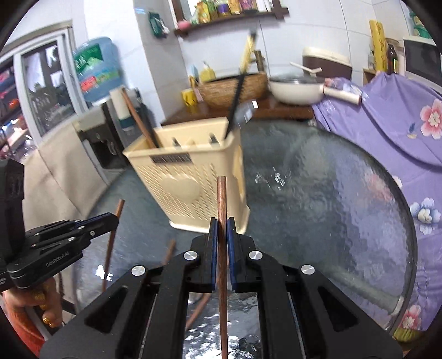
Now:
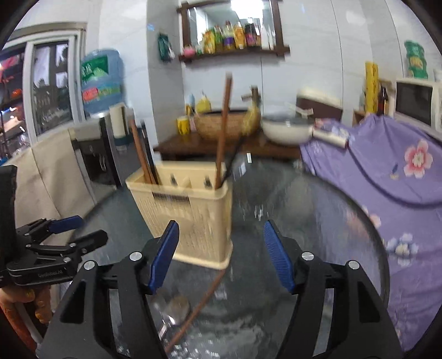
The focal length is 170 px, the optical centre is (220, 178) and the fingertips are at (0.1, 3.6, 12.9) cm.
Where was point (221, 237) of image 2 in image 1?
[233, 196]
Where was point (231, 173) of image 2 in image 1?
[236, 124]
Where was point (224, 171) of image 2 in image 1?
[228, 122]
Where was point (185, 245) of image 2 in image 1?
[195, 214]
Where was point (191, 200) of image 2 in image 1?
[193, 155]
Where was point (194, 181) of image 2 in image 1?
[198, 140]
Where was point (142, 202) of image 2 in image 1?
[143, 169]
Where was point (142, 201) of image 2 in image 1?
[142, 169]
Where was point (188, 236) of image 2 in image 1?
[196, 202]
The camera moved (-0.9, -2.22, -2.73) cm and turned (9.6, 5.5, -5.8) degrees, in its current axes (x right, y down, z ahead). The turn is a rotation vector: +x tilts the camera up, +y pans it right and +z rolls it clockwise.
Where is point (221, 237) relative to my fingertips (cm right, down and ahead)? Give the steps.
In image 1: (233, 196)
Lens distortion: small
Without the rotation = (233, 196) rotated by (-9.6, -5.5, 5.8) degrees = (213, 226)
Parallax in y = 226 - 237 = -11 px
Pixels from centre = 226 - 178 = 48 px
Depth = (focal length * move down - pixels from centre * move ahead) / parallax = (170 * (-2.22) - 48 * (-2.73)) / (-11) = (-377.4 - (-131.04)) / (-11) = -246.36 / (-11) = 22.4 cm
Right of the camera ~ 0.2 cm
Down from the camera ~ 8.1 cm
Offset = (right, down, depth) - fingertips = (0.2, 8.1, 22.4) - (0.1, 3.6, 12.9) = (0.1, 4.5, 9.5) cm
If I closed now, would that point be between the fingertips? no
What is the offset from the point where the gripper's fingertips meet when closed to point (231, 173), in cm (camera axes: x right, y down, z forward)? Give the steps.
In image 1: (236, 124)
Lens distortion: too large to triangulate
Estimated depth ~ 19.7 cm
Right of the camera = (x - centre x) * depth / focal length = (231 - 220) * 19.7 / 170 = 1.3 cm
Down from the camera = (y - centre y) * depth / focal length = (173 - 178) * 19.7 / 170 = -0.6 cm
Offset = (right, down, depth) - fingertips = (1.3, -0.6, 19.7) - (0.1, 3.6, 12.9) = (1.2, -4.2, 6.8) cm
If I closed now, would that point be between the fingertips? no
